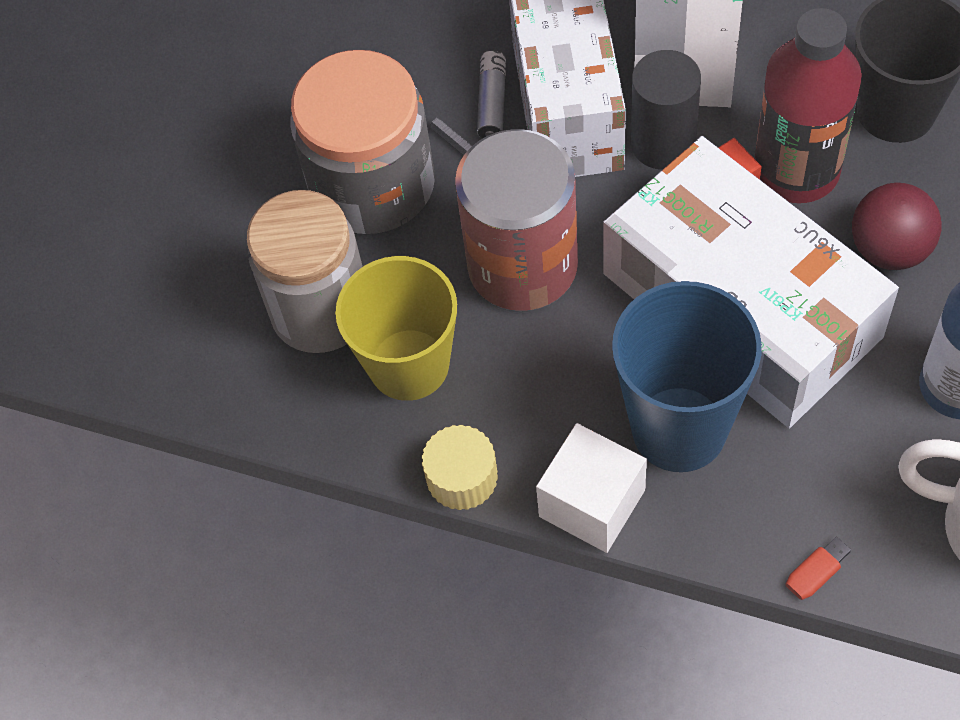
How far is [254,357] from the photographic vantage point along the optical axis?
1.11m

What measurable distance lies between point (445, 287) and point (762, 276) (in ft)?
0.64

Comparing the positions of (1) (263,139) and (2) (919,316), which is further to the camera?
(1) (263,139)

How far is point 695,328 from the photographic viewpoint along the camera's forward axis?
1017 millimetres

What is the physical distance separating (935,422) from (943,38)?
266mm

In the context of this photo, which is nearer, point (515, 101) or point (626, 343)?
point (626, 343)

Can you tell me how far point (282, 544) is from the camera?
6.249 feet

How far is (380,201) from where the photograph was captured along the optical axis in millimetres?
1109

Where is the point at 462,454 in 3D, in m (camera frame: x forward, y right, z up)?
(1.035, -0.011, -0.058)

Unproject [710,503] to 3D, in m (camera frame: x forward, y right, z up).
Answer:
(1.040, 0.143, -0.089)

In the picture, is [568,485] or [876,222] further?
[876,222]

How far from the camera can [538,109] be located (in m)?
1.10

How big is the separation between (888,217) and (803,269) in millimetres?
74

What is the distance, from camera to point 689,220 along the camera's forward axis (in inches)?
41.65

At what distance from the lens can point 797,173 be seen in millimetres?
1105

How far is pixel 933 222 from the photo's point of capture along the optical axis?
3.505 ft

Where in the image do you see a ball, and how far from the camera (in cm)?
(896,226), 106.3 cm

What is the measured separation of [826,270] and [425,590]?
3.055 ft
